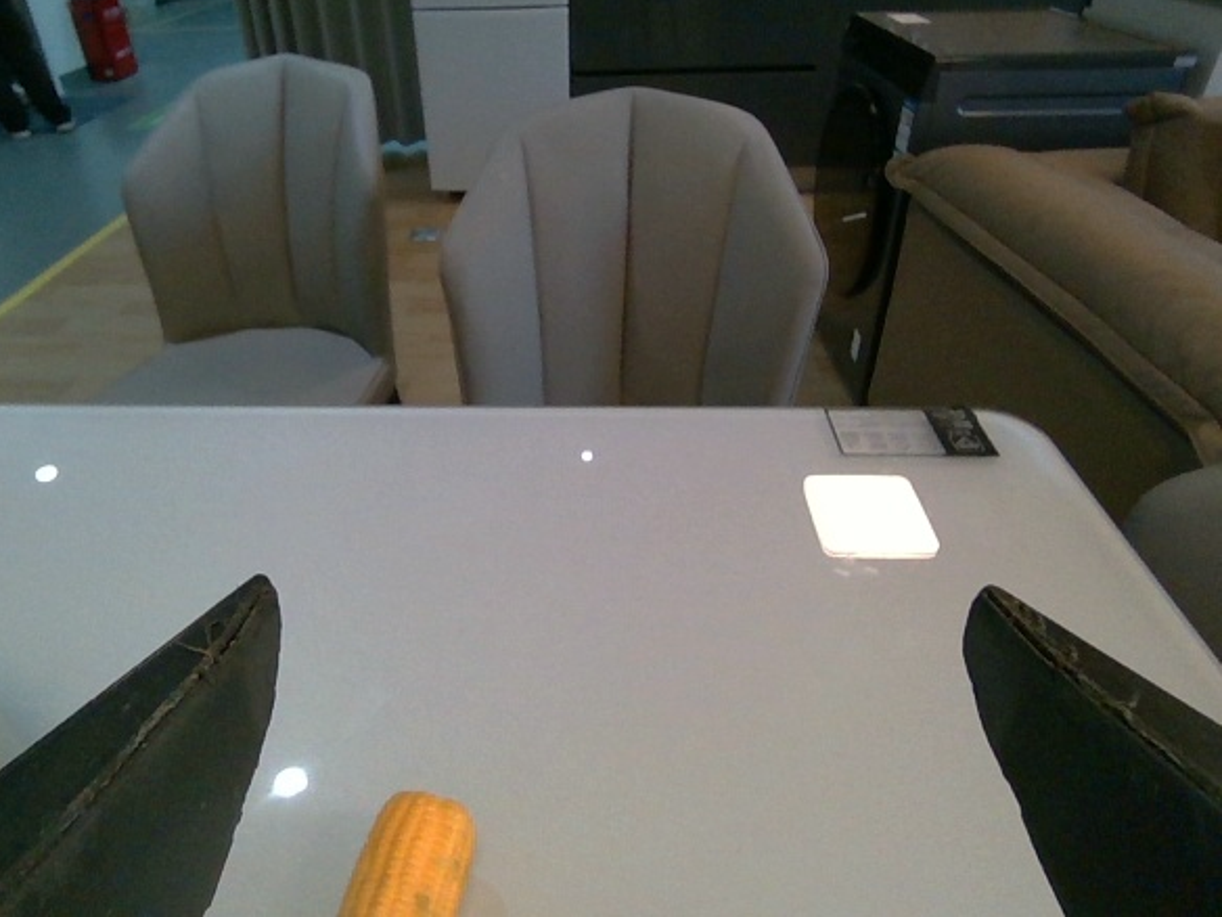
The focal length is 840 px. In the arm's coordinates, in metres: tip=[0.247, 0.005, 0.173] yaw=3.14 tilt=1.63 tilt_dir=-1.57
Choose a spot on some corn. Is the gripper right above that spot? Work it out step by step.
Corn: pixel (415, 859)
Going straight down, the gripper lands: below the picture
Error right in the picture ≈ -0.078 m
Error up in the picture ≈ 0.160 m
Picture right, in the arm's axes = (cos(yaw), sin(yaw)) = (cos(3.14), sin(3.14)) = (-1.000, 0.002)
Picture up, in the arm's axes = (-sin(yaw), cos(yaw)) = (-0.002, -1.000)
Move = error right × picture right + error up × picture up = -0.078 × (-1.000, 0.002) + 0.160 × (-0.002, -1.000) = (0.078, -0.160) m
Goal = tip + move = (0.247, 0.005) + (0.078, -0.160) = (0.325, -0.155) m
Distance to move = √(0.078² + (-0.160)²) = 0.178 m
Lined up (within 0.02 m)? 0.178 ≥ 0.02, so no
